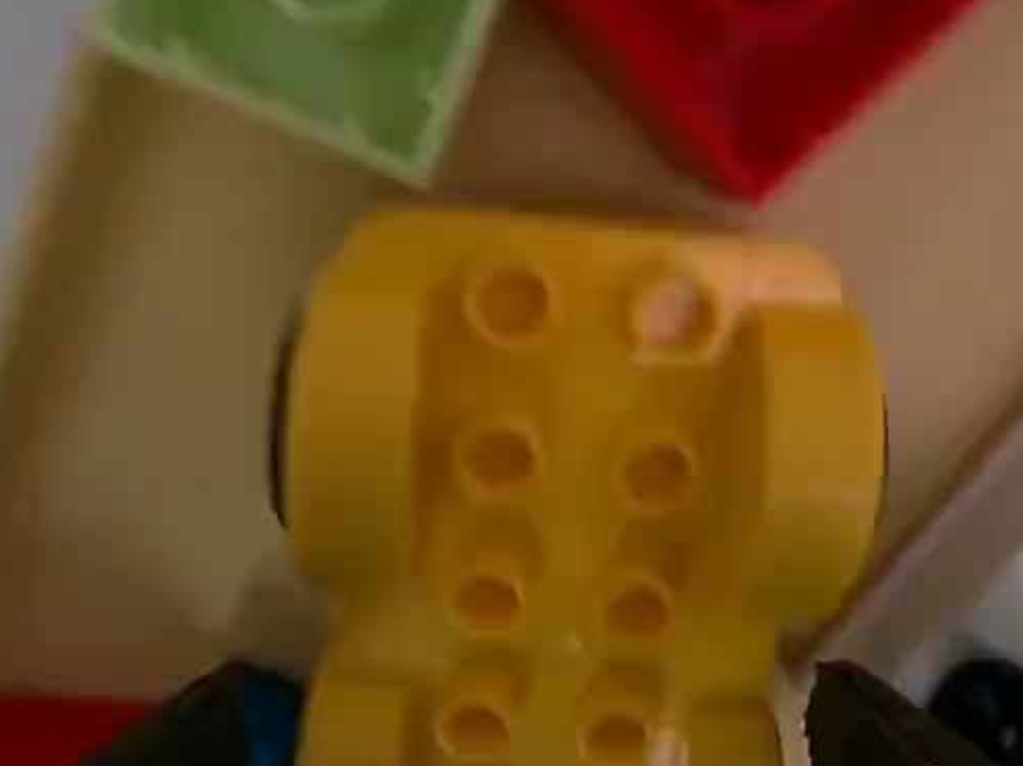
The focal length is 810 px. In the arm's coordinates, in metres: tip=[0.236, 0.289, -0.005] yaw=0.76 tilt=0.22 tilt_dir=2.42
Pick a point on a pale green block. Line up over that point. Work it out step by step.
Pale green block: at (313, 38)
Going straight down, the gripper lands at: (533, 624)
Gap right in the picture ≈ -0.020 m
Gap up in the picture ≈ 0.072 m
Picture right, in the arm's axes = (cos(yaw), sin(yaw)) = (cos(0.76), sin(0.76)) = (0.725, 0.689)
Picture up, in the arm's axes = (-sin(yaw), cos(yaw)) = (-0.689, 0.725)
Move = gap right * picture right + gap up * picture up = -0.020 * (0.725, 0.689) + 0.072 * (-0.689, 0.725) = (-0.064, 0.038) m
Goal = tip + move = (0.236, 0.289) + (-0.064, 0.038) = (0.172, 0.327) m
Distance to move = sqrt((-0.064)^2 + 0.038^2) = 0.074 m
Lined up to begin with (within 0.02 m)? 0.074 >= 0.02, so no
